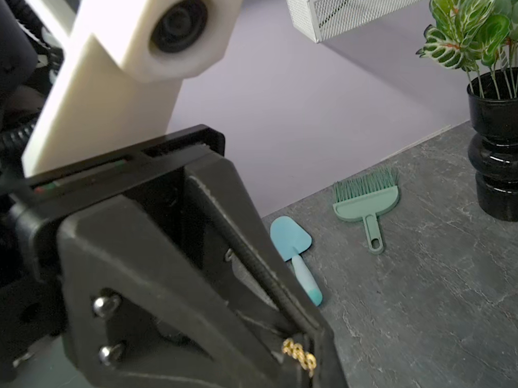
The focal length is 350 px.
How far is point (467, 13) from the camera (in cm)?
40.5
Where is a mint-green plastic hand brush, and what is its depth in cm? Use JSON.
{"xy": [367, 196], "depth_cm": 62.5}
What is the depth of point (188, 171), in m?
0.14
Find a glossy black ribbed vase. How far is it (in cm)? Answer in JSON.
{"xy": [512, 150], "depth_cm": 44.2}
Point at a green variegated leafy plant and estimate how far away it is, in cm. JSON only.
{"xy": [491, 21], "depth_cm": 38.0}
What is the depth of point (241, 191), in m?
0.14
